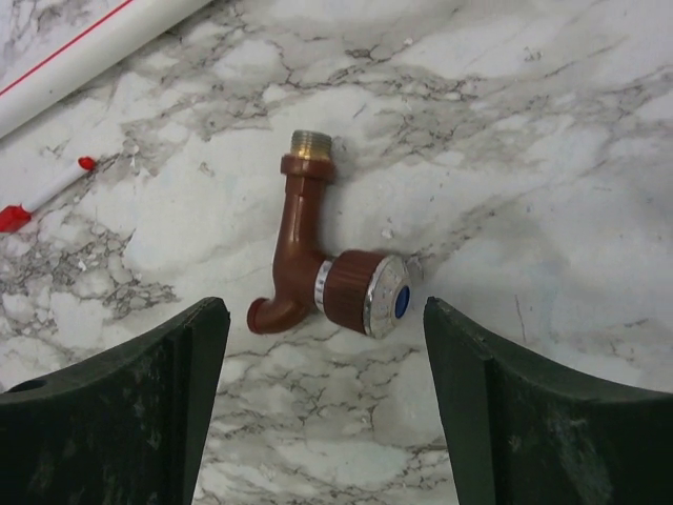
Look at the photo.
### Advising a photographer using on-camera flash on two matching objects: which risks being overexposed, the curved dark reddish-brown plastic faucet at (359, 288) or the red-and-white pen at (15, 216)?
the curved dark reddish-brown plastic faucet

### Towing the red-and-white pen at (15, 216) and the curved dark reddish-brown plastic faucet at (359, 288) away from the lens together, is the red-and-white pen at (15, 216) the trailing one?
no

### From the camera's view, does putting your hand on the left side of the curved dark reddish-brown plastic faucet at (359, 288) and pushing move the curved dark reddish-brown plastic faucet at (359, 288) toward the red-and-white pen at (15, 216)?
no

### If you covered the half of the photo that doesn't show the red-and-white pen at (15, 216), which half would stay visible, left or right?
left

